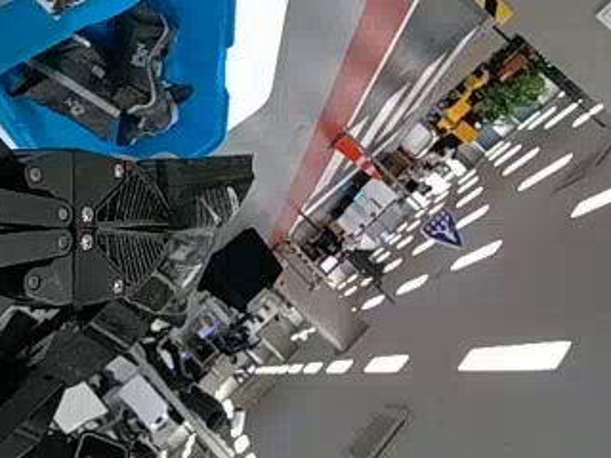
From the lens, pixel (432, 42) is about 4.662 meters away.
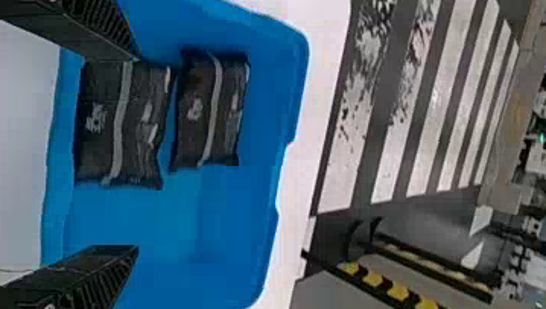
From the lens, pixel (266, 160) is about 0.381 meters away.
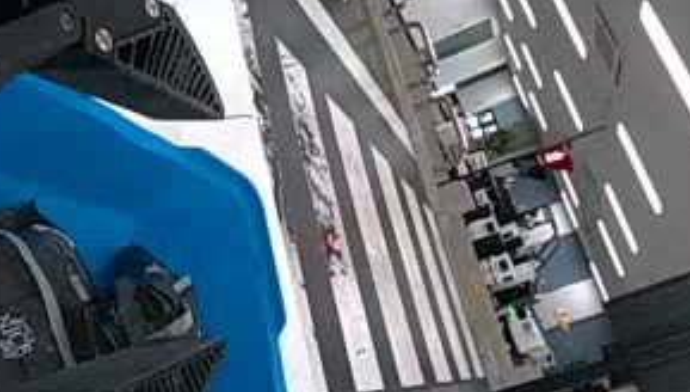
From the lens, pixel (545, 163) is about 6.713 meters away.
